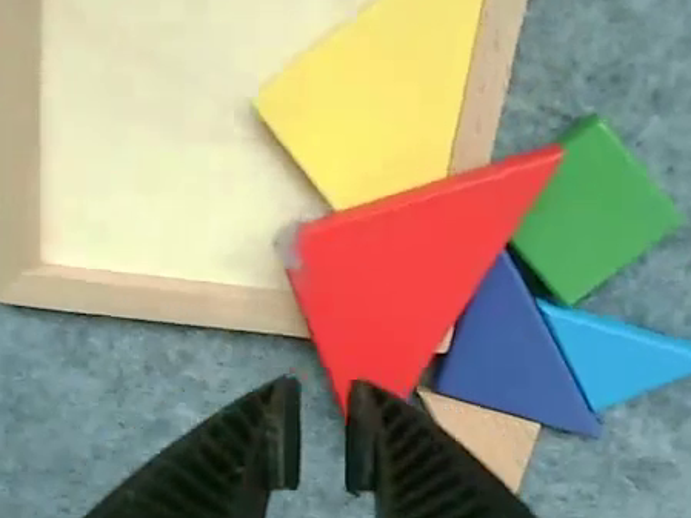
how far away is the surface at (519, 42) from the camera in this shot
~16.5 cm
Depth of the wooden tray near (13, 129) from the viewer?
~17.0 cm
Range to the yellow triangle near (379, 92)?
~16.0 cm
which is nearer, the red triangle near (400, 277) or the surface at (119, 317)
The red triangle near (400, 277)
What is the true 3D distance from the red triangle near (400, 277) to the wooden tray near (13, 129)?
~10.1 cm
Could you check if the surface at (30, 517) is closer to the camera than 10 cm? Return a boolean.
False
